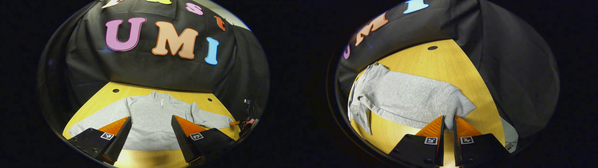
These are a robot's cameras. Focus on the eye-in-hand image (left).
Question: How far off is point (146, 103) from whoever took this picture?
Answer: About 47.8 centimeters from the camera.

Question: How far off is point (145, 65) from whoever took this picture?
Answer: About 55.5 centimeters from the camera.

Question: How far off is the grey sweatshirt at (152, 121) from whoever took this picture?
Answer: About 35.3 centimeters from the camera.

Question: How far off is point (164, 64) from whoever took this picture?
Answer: About 54.5 centimeters from the camera.

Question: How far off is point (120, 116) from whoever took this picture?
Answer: About 33.2 centimeters from the camera.

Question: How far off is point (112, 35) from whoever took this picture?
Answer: About 41.7 centimeters from the camera.

